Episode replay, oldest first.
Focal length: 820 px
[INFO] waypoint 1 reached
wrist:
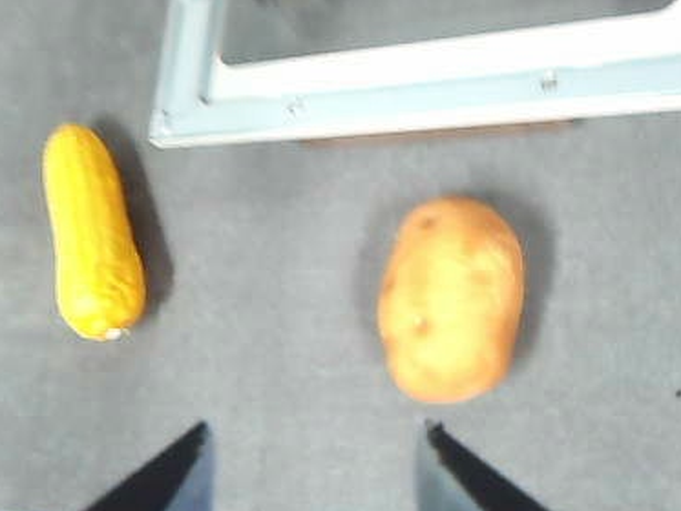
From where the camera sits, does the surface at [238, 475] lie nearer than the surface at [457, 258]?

No

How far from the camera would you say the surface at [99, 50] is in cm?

51.3 centimetres

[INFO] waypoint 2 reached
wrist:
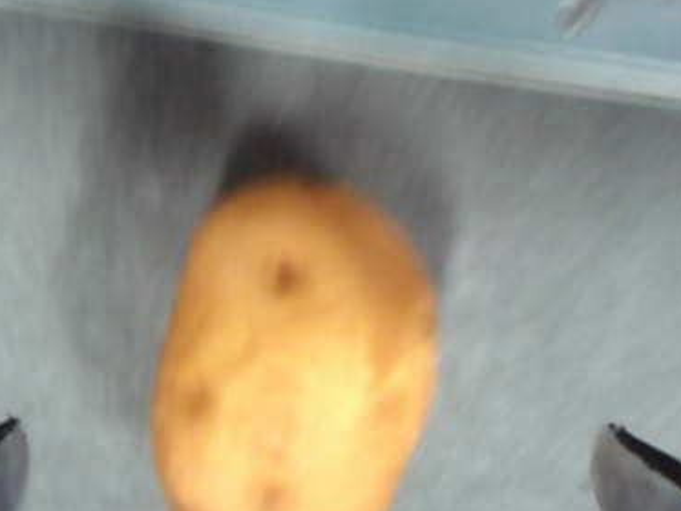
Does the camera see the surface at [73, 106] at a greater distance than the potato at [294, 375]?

Yes

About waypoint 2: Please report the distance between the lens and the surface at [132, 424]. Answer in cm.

21.8 centimetres

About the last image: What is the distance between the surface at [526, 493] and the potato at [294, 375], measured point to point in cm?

10.8 centimetres

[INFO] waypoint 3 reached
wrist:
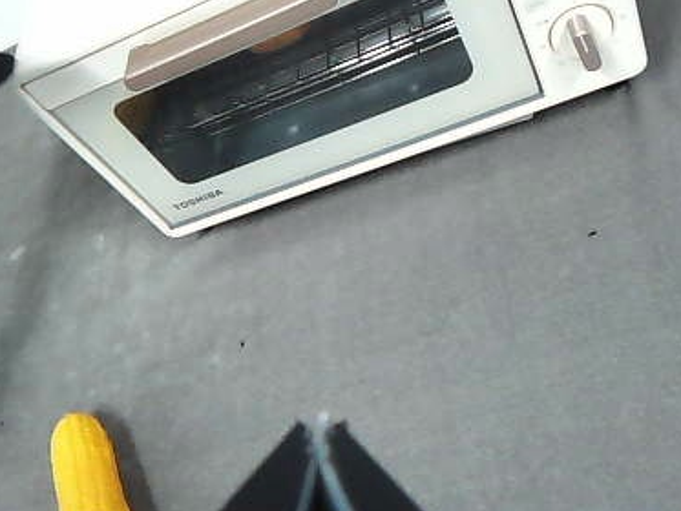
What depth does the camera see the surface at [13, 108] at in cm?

87.9 centimetres

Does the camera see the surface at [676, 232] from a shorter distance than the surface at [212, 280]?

Yes

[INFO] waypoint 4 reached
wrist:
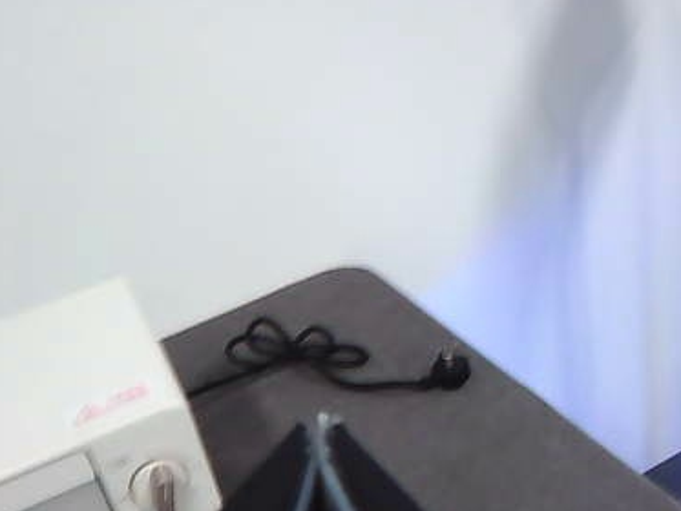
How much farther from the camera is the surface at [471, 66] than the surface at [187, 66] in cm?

15.7 centimetres

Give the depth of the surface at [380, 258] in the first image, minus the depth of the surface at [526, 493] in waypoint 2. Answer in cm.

17.9 centimetres

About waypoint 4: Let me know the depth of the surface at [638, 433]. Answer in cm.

143.7 centimetres

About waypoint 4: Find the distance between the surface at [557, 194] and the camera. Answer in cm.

115.4 centimetres

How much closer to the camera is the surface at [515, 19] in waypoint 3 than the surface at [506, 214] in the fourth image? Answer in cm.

63.9 centimetres

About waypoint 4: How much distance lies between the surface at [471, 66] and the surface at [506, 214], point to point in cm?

21.9 centimetres

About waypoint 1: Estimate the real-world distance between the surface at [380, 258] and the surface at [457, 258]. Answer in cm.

7.7 centimetres

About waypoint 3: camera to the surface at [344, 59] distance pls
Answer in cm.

51.2 centimetres

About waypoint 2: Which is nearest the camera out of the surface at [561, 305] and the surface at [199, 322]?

The surface at [199, 322]

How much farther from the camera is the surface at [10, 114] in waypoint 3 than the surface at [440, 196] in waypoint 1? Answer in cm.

46.5 centimetres

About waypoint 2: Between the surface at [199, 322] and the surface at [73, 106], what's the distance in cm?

6.5 centimetres

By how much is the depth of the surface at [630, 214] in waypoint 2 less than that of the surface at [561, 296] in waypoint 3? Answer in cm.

27.5 centimetres

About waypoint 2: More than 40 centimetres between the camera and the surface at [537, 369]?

No

